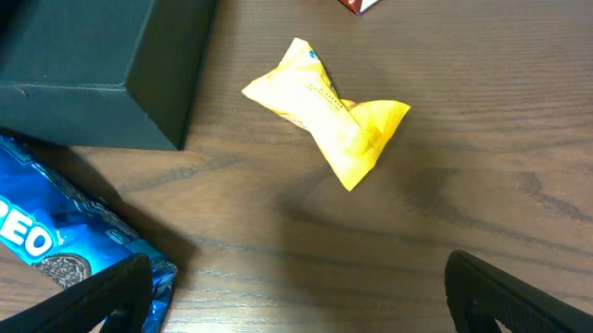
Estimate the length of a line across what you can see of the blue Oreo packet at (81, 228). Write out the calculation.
True span ≈ 4.9 cm
Edges: (48, 274), (100, 203)
Span in the image = sqrt((100 - 48)^2 + (274 - 203)^2) = 88 px
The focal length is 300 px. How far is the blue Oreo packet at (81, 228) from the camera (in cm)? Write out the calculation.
Distance = focal length * true span / span in the image = 300 * 4.9 / 88 = 16.7 cm
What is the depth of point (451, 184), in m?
0.211
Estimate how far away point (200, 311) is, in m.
0.183
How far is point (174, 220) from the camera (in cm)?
20.5
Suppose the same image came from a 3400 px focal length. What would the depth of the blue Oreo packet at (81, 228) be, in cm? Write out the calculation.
Distance = focal length * true span / span in the image = 3400 * 4.9 / 88 = 189.3 cm
